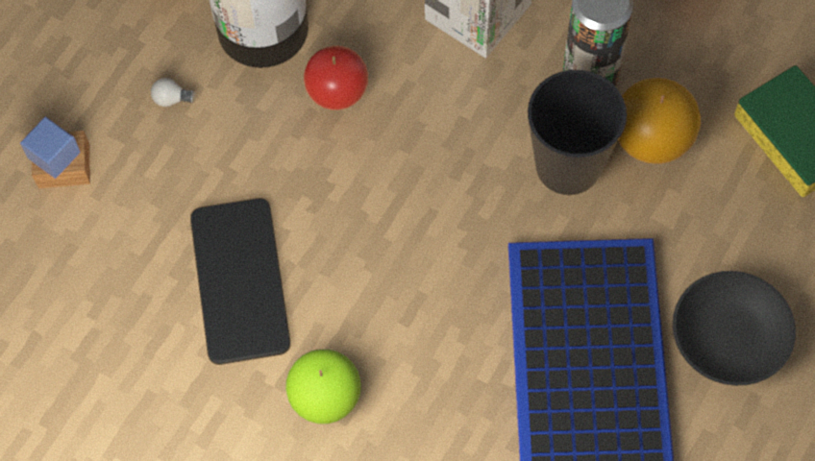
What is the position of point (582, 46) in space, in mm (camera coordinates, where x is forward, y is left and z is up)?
(1515, -156, 163)

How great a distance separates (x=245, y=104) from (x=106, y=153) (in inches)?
5.40

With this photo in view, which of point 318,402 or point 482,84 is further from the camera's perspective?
point 482,84

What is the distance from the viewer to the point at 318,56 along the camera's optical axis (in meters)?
1.565

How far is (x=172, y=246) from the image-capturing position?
1545mm

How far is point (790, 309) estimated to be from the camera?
148.2 cm

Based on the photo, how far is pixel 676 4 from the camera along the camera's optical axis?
64.53 inches

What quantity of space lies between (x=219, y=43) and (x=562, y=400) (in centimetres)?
48.0

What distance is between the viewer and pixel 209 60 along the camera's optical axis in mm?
1622

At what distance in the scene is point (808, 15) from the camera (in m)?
1.632

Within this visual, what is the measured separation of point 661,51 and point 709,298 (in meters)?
0.257

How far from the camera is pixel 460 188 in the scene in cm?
156.4

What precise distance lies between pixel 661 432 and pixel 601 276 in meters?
0.150

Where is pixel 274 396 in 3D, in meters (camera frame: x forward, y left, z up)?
(1.487, 0.116, -0.144)

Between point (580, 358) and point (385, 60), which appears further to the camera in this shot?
point (385, 60)

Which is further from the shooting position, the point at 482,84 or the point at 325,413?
the point at 482,84

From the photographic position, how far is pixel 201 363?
1.500 m
